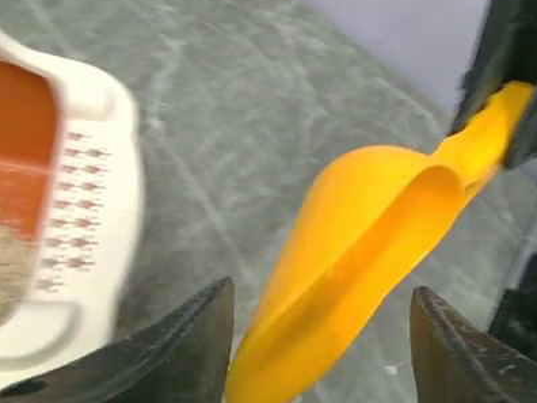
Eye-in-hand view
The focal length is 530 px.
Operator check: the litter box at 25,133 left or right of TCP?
Left.
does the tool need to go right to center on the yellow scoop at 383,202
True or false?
True.
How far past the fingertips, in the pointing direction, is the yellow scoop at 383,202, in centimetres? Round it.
Approximately 3 cm.
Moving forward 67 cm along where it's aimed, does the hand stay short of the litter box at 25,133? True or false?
False.
